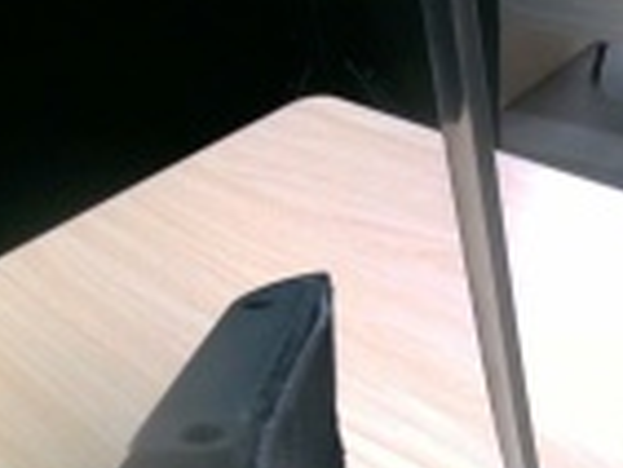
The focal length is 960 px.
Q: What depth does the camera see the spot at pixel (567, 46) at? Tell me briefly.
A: The estimated depth of the spot at pixel (567, 46) from the camera is 90.3 inches.
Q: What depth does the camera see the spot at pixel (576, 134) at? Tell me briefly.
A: The estimated depth of the spot at pixel (576, 134) from the camera is 80.0 inches.
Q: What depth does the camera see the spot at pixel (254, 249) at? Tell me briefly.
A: The estimated depth of the spot at pixel (254, 249) from the camera is 23.4 inches.
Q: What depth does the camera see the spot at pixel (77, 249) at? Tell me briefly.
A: The estimated depth of the spot at pixel (77, 249) from the camera is 25.2 inches.
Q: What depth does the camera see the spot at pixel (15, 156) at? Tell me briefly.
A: The estimated depth of the spot at pixel (15, 156) from the camera is 39.3 inches.
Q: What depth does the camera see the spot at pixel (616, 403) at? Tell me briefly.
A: The estimated depth of the spot at pixel (616, 403) from the camera is 16.3 inches.
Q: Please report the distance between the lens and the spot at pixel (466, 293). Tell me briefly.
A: Measured from the camera, the spot at pixel (466, 293) is 20.0 inches away.
